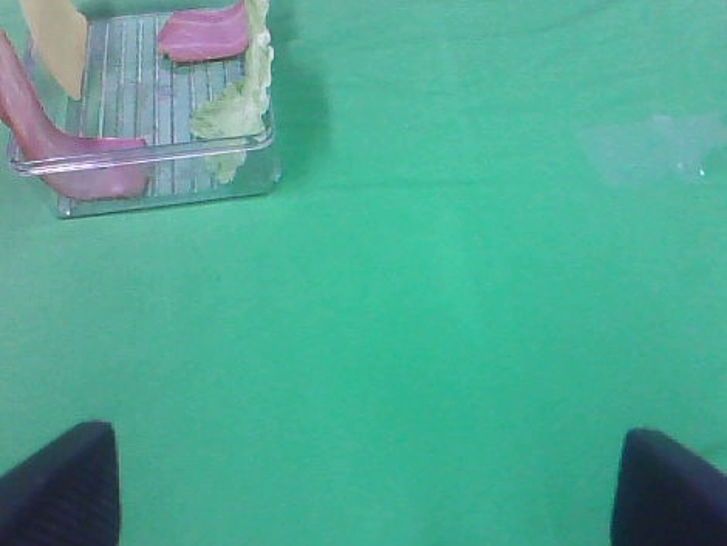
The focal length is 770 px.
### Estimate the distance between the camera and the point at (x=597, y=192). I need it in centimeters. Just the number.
42.6

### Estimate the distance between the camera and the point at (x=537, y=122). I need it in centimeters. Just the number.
45.7

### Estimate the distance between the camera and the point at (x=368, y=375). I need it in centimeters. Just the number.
36.5

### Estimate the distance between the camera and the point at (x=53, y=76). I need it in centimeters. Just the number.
45.1

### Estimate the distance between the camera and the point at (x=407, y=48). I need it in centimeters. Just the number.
49.8

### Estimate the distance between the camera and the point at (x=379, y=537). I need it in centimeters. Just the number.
32.2

